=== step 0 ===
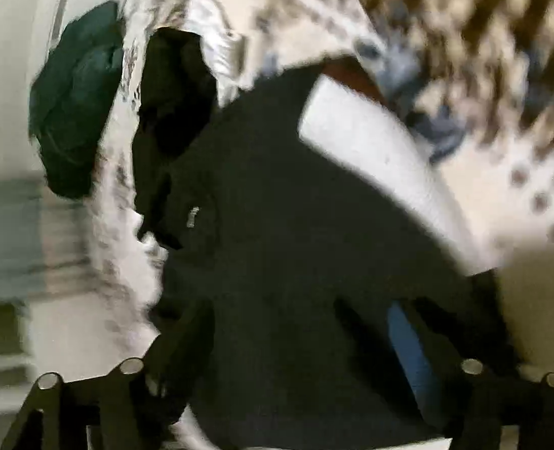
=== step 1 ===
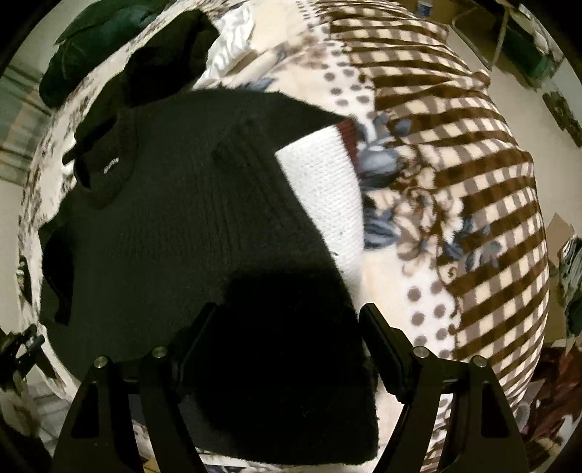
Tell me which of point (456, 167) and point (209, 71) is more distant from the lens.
Point (209, 71).

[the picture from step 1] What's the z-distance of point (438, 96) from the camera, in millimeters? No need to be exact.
153mm.

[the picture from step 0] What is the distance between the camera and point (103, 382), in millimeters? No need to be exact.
68mm.

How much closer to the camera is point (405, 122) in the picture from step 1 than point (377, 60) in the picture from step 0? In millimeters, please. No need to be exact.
44mm.

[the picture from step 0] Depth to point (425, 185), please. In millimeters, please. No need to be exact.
190mm.

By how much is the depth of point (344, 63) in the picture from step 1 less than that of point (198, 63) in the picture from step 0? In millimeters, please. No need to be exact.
218mm.

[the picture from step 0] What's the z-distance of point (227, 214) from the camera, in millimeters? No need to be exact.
354mm.

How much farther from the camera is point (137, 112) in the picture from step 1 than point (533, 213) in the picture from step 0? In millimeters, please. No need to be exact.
74mm.

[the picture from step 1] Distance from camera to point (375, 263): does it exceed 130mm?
Yes.

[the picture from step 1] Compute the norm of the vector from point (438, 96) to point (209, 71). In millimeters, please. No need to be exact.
281mm.

